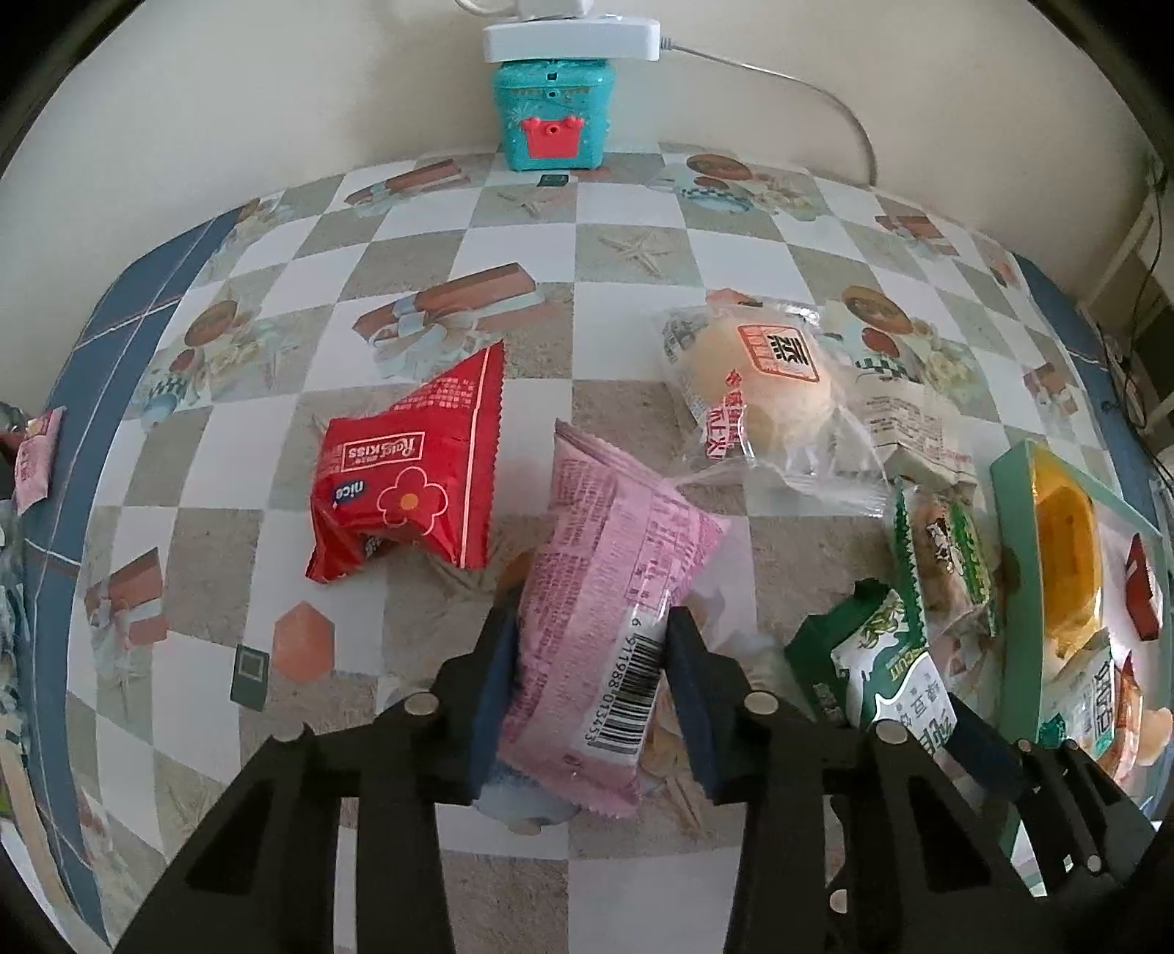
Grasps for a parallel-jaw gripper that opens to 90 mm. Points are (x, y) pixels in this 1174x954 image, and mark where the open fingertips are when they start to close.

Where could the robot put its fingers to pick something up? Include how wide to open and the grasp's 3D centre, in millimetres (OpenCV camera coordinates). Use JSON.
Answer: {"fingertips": [[303, 539], [522, 531]], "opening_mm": 83, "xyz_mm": [-61, 11, 142]}

